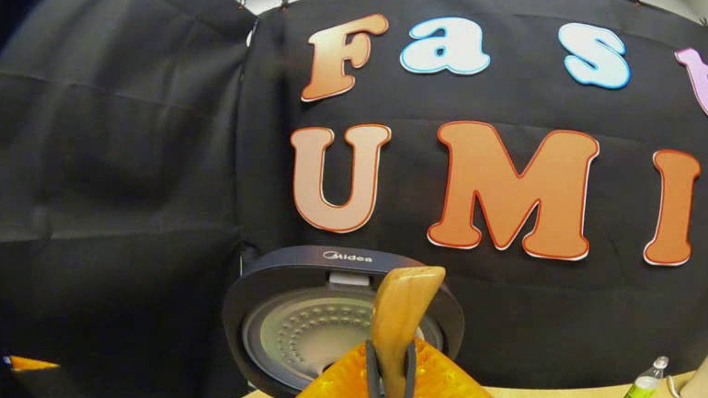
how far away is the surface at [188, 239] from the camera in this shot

Maybe 737 millimetres.

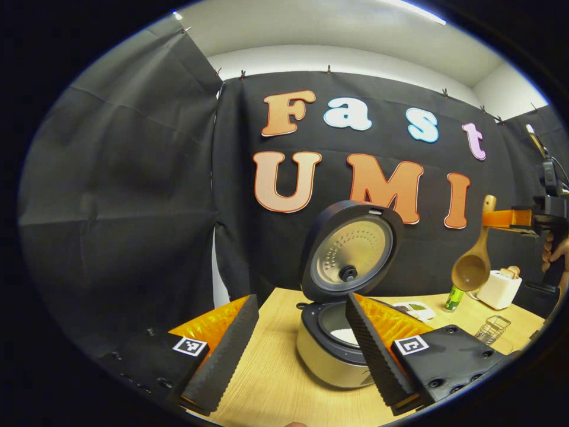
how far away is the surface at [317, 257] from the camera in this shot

Maybe 343 millimetres.

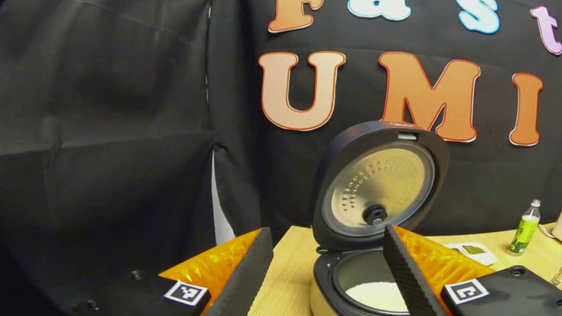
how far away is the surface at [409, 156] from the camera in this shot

Maybe 325 millimetres.

